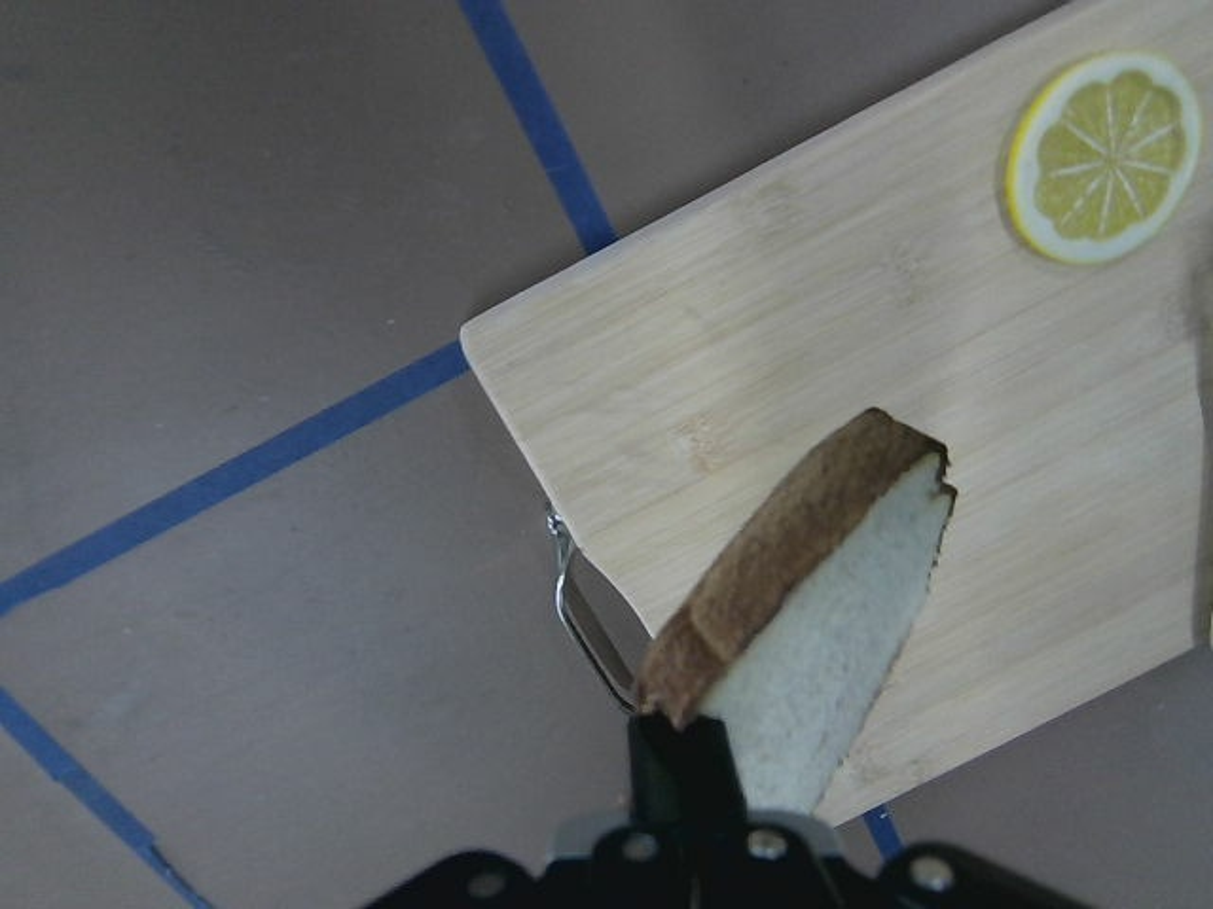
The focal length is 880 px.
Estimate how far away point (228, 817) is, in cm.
31.2
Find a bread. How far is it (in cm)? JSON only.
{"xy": [785, 639], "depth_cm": 15.6}
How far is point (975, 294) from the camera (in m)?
0.260
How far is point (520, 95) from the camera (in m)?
0.235
